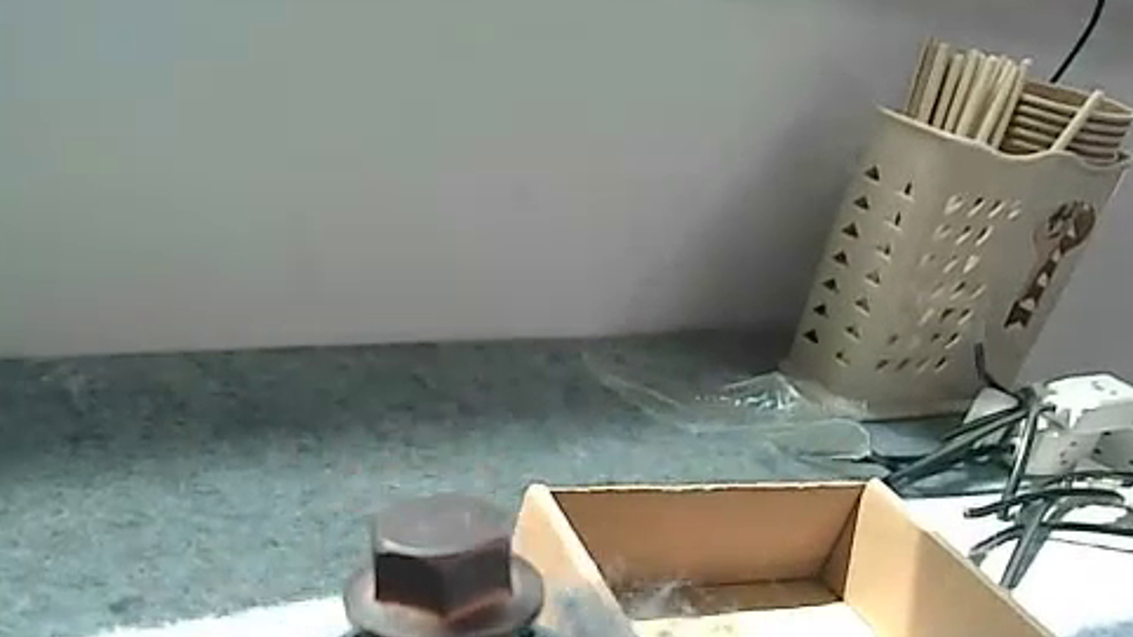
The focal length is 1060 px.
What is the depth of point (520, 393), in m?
0.537
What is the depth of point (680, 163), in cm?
58.3
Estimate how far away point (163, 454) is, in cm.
42.5
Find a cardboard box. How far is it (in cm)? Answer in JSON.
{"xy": [765, 586], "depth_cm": 42.5}
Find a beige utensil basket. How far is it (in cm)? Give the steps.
Position in the image: (957, 238)
Opposite edges: (890, 414), (998, 153)
Size in pixels = √((998 - 890)² + (414 - 153)²) = 282 px
Physical size ≈ 15.2 cm
Depth = focal length · physical size / size in pixels = 1060 · 15.2 / 282 = 57.1 cm
